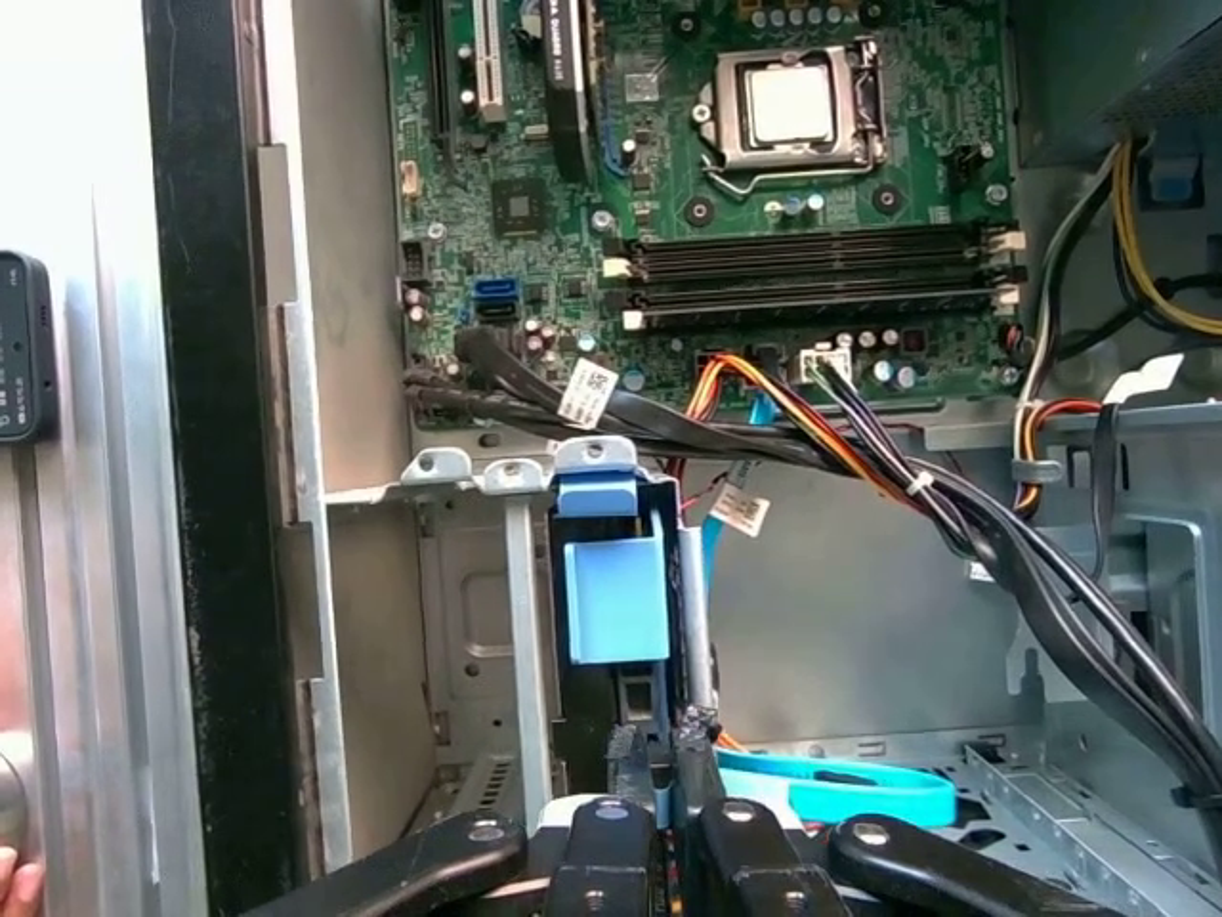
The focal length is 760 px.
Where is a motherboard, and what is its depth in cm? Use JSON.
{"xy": [646, 186], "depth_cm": 29.8}
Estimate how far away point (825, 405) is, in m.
0.29
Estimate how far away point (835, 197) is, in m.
0.30
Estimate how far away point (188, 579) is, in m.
0.14
